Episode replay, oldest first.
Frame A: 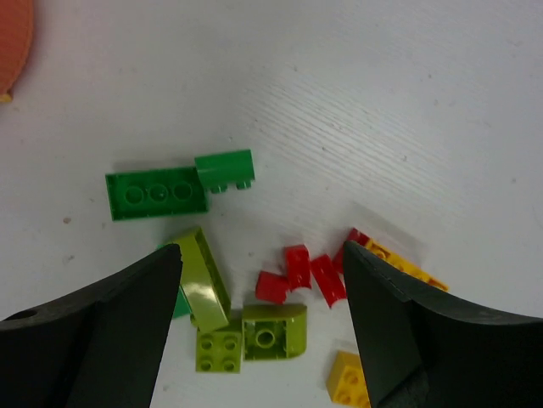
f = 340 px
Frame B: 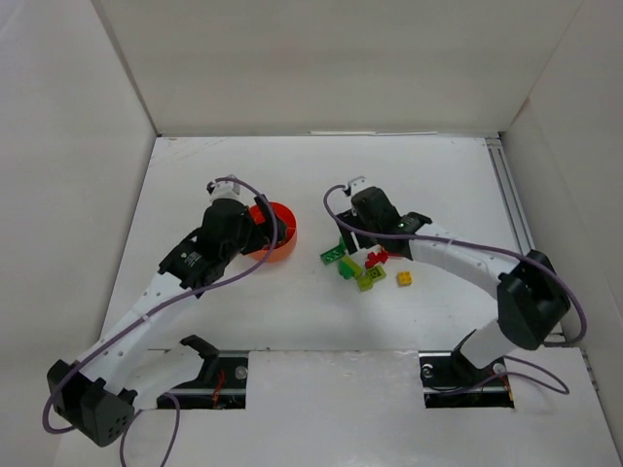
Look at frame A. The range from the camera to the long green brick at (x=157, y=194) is 223 millimeters.
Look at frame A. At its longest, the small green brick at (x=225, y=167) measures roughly 31 millimeters.
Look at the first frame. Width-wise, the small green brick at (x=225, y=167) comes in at 20 millimeters.
